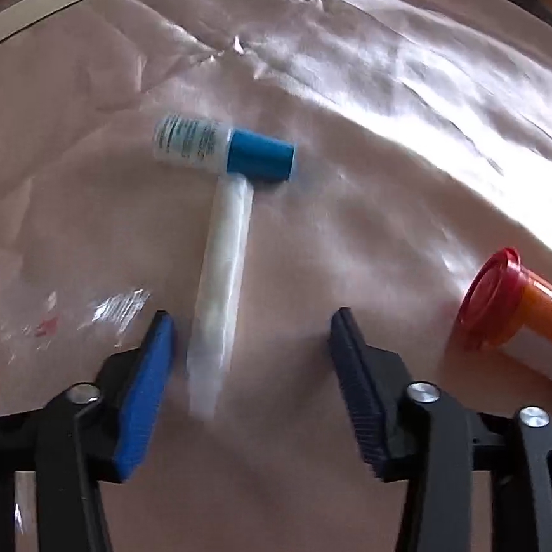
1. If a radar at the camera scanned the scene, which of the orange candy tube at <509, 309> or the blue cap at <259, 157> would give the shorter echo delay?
The orange candy tube.
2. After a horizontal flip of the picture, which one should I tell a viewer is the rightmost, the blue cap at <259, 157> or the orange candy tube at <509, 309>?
The blue cap.
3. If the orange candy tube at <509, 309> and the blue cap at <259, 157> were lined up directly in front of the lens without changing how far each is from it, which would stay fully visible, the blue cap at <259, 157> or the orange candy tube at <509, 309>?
The orange candy tube.
